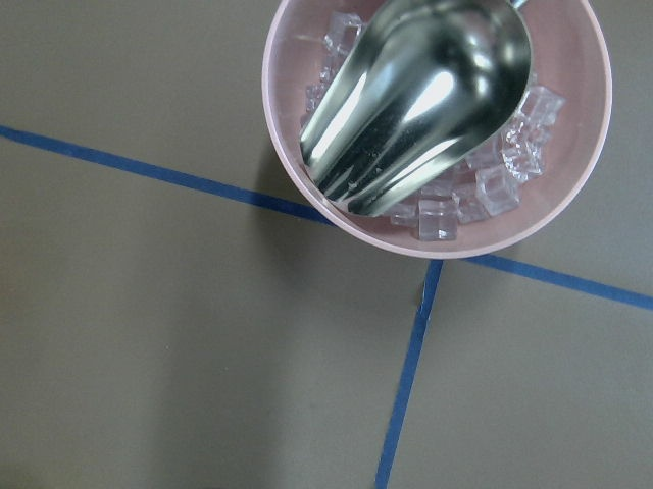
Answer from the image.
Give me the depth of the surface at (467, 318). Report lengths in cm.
Close to 35.7 centimetres.
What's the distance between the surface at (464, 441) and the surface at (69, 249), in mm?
It comes to 330 millimetres.
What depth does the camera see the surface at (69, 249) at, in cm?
Estimated at 35.5 centimetres.
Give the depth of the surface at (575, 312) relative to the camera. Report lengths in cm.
35.9 centimetres or so.
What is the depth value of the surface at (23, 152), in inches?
14.1 inches.
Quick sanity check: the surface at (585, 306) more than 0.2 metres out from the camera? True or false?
true
